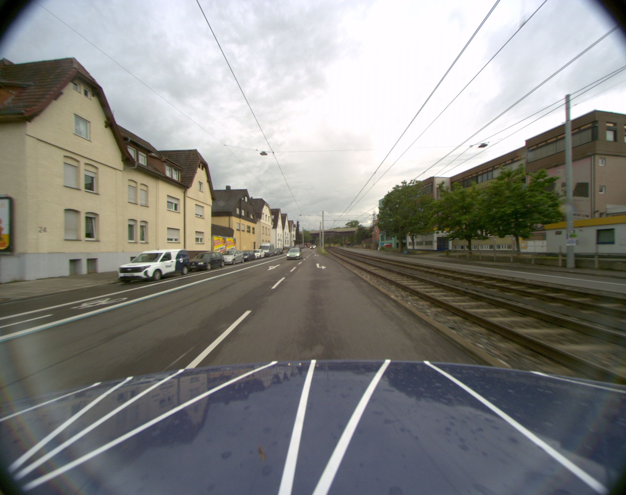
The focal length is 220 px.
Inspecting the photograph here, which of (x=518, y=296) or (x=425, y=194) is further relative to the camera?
(x=425, y=194)

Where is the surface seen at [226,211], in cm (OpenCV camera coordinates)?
(-1458, -629, 3643)

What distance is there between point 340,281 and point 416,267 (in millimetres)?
10325

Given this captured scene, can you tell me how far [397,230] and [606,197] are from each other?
1123 inches

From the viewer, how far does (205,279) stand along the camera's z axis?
42.4 ft

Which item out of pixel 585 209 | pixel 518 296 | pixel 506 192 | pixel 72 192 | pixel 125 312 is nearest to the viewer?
pixel 125 312

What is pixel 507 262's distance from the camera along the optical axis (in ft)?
68.9

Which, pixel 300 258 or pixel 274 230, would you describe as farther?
pixel 274 230

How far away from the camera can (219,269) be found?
19583 millimetres

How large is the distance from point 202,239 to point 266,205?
30.2 metres

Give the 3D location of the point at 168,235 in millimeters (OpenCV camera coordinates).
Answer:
(-14429, -1469, 21813)

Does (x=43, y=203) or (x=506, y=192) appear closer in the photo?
(x=43, y=203)

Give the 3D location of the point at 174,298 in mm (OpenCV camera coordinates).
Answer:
(-5202, 1793, 8198)

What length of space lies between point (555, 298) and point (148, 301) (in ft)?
45.7

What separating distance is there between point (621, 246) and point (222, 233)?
4115cm

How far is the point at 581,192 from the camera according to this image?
26.0 metres

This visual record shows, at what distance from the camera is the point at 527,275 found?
1476cm

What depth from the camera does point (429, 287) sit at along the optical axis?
9.10 metres

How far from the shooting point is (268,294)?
819cm

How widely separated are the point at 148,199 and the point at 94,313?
16.3 metres

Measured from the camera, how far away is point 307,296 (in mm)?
7672

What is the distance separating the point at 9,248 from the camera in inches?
437

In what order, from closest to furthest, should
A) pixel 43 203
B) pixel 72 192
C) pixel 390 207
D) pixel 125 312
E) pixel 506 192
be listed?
pixel 125 312
pixel 43 203
pixel 72 192
pixel 506 192
pixel 390 207
